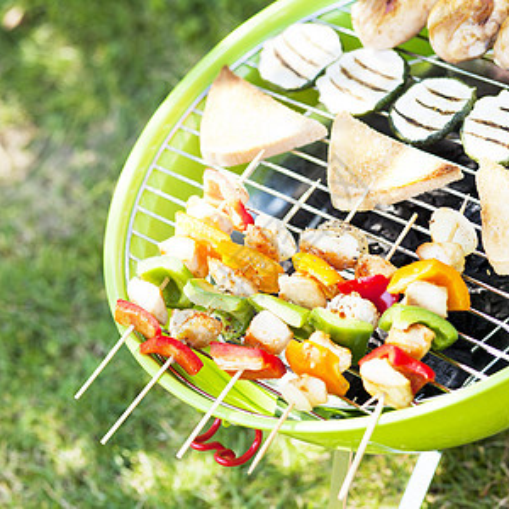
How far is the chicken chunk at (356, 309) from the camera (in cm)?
202.7
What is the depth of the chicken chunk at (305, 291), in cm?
210.4
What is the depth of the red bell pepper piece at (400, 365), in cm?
182.7
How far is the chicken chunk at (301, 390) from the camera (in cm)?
190.9
